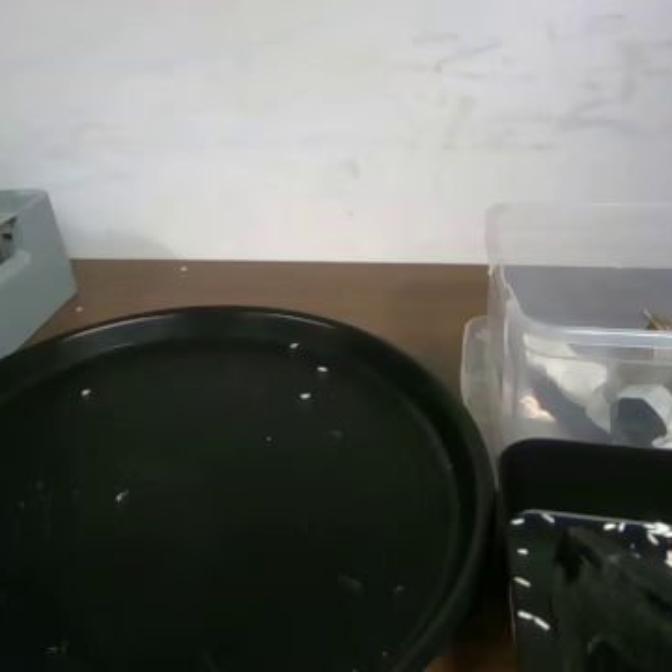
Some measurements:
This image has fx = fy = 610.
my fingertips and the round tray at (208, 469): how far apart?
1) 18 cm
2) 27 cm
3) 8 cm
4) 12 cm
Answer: 2)
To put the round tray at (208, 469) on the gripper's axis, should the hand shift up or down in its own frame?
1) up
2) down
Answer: 2)
